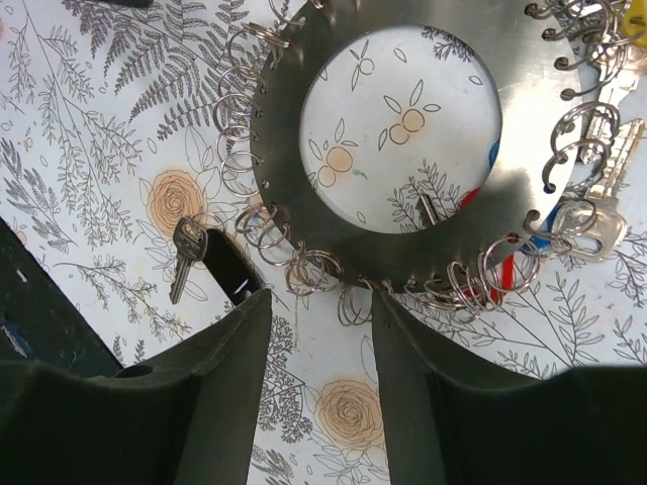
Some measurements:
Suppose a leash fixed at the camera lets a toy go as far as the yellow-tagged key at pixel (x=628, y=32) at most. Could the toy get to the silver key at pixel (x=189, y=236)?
no
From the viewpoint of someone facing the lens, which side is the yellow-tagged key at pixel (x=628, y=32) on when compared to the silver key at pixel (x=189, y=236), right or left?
left
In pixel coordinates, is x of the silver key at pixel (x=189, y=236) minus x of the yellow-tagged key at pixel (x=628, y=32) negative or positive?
negative
